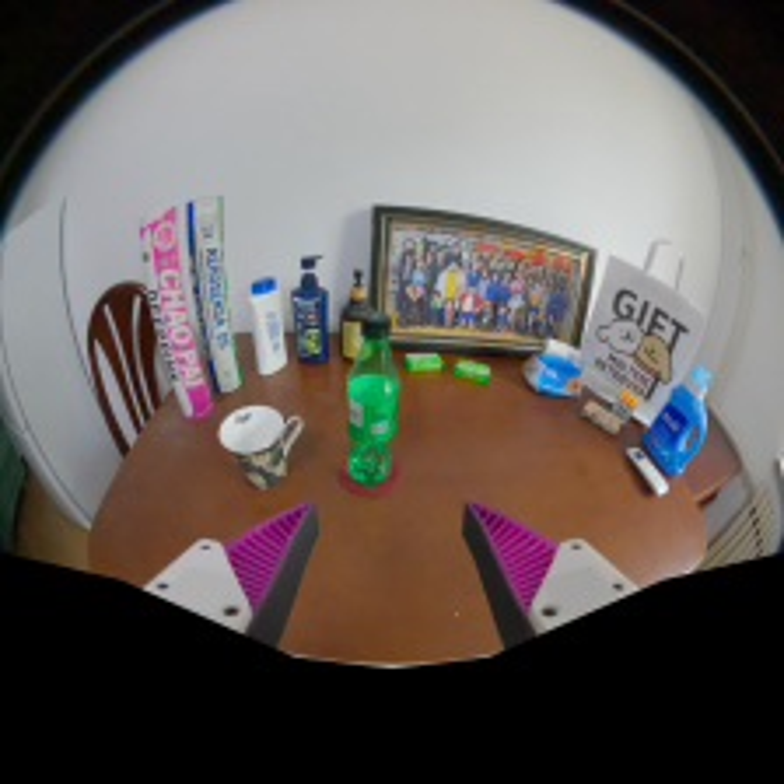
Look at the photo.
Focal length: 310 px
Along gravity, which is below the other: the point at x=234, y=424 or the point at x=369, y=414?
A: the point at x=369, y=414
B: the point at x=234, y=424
B
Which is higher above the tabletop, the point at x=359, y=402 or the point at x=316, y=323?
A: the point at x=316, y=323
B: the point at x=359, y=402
B
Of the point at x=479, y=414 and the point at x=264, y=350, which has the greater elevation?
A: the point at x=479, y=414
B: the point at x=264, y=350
B
